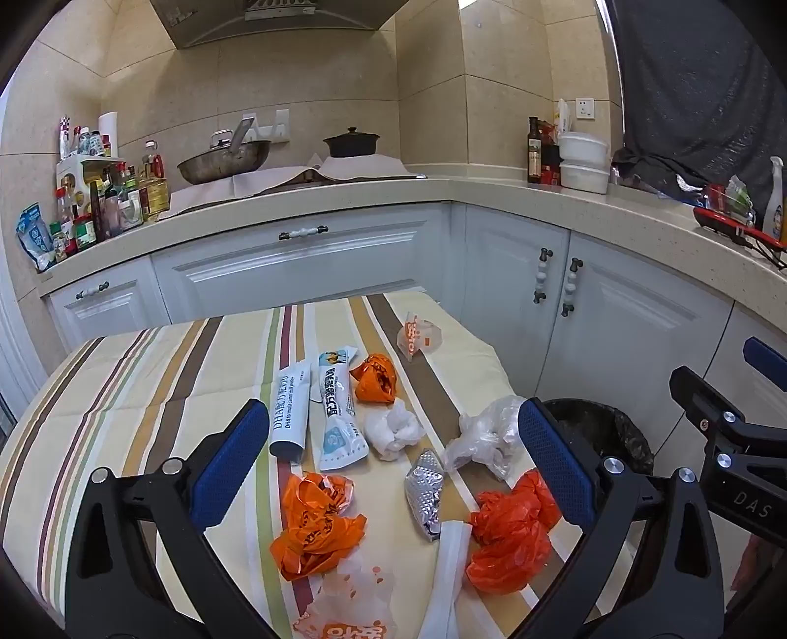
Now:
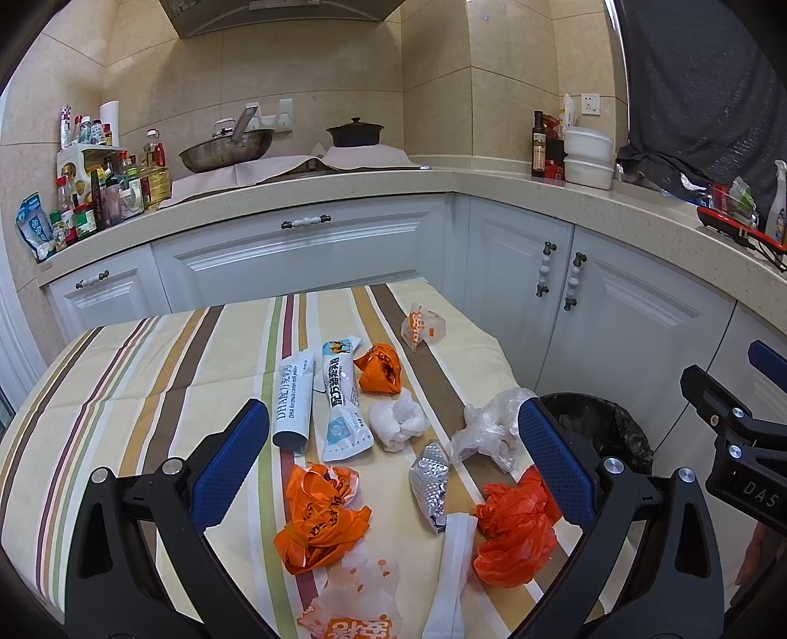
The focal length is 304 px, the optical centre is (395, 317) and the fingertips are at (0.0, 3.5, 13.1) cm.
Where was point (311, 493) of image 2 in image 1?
[306, 502]
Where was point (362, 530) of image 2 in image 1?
[357, 537]
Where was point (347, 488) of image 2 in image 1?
[341, 497]
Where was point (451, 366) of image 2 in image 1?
[447, 375]
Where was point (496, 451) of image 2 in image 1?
[490, 459]
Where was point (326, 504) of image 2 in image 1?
[321, 512]
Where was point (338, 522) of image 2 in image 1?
[333, 529]
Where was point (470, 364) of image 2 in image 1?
[466, 373]
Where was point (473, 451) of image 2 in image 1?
[467, 459]
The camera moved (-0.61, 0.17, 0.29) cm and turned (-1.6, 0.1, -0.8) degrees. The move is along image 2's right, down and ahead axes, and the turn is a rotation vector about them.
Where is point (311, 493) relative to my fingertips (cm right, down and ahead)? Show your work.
Same point in image 1: (306, 502)
Lens distortion: too large to triangulate
Estimated depth ≈ 15.5 cm
Right of the camera ≈ -5.0 cm
Down from the camera ≈ 10.6 cm
From the fingertips = (right, down, depth) - fingertips = (-5.0, 10.6, 15.5) - (0.0, 3.5, 13.1) = (-5.0, 7.1, 2.4) cm
Between the fingers? no
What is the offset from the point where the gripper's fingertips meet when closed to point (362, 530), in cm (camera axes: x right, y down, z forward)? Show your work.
Same point in image 1: (357, 537)
Lens distortion: too large to triangulate
Estimated depth ≈ 15.7 cm
Right of the camera ≈ -2.0 cm
Down from the camera ≈ 13.4 cm
From the fingertips = (right, down, depth) - fingertips = (-2.0, 13.4, 15.7) - (0.0, 3.5, 13.1) = (-2.0, 9.9, 2.6) cm
Between the fingers? no
